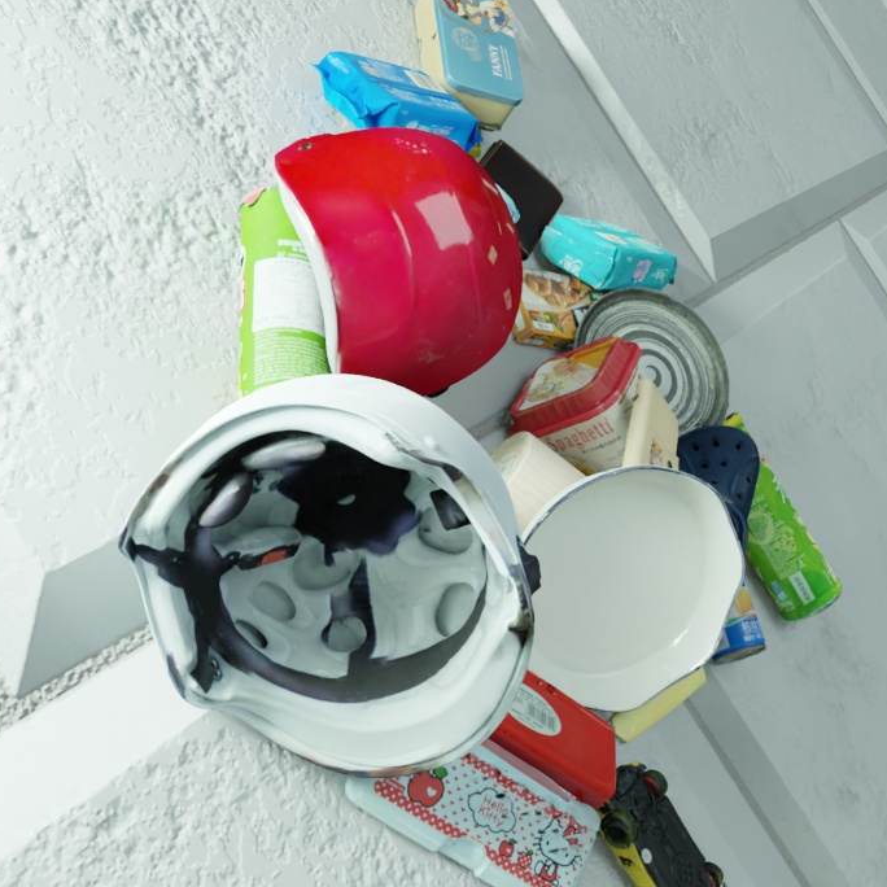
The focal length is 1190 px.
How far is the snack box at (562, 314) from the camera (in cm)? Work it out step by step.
Edge pixels: (522, 281), (601, 295)
Actual size across the line of sight: about 8.0 cm
Apparent size = sqrt((601 - 522)^2 + (295 - 281)^2) = 80 px
Distance = focal length * actual size / apparent size = 1190 * 8.0 / 80 = 119.0 cm
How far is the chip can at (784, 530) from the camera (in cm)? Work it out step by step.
Edge pixels: (759, 468), (838, 598)
Actual size across the line of sight: about 15.7 cm
Apparent size = sqrt((838 - 759)^2 + (598 - 468)^2) = 152 px
Distance = focal length * actual size / apparent size = 1190 * 15.7 / 152 = 122.9 cm
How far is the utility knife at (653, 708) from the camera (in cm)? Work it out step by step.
Edge pixels: (613, 731), (707, 680)
Actual size across the line of sight: about 9.2 cm
Apparent size = sqrt((707 - 613)^2 + (731 - 680)^2) = 107 px
Distance = focal length * actual size / apparent size = 1190 * 9.2 / 107 = 102.3 cm
